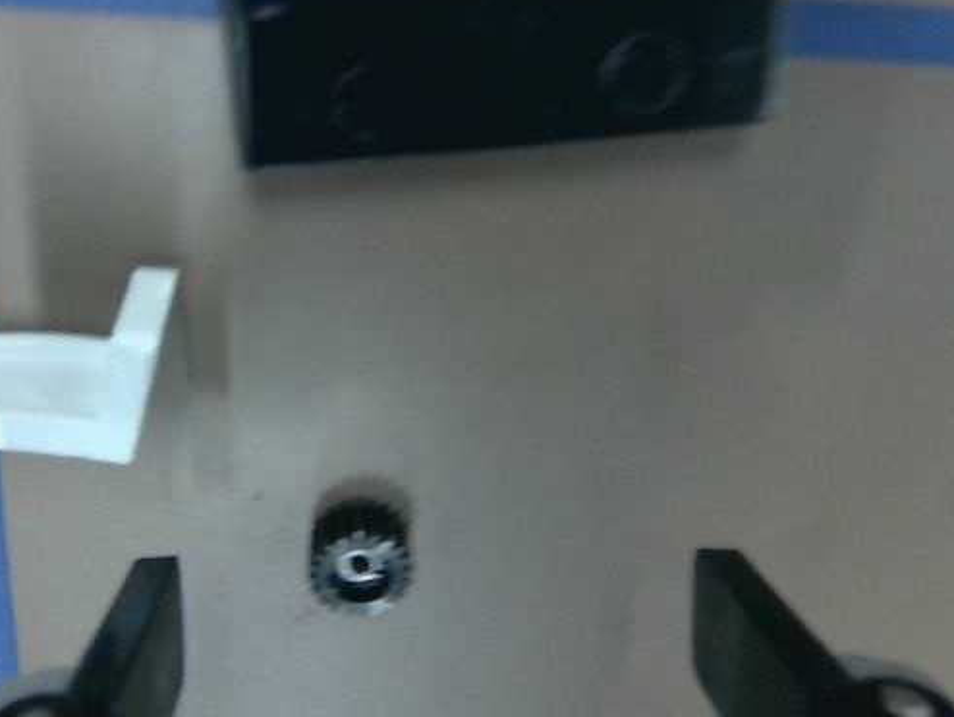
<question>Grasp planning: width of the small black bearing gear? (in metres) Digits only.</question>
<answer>0.021</answer>
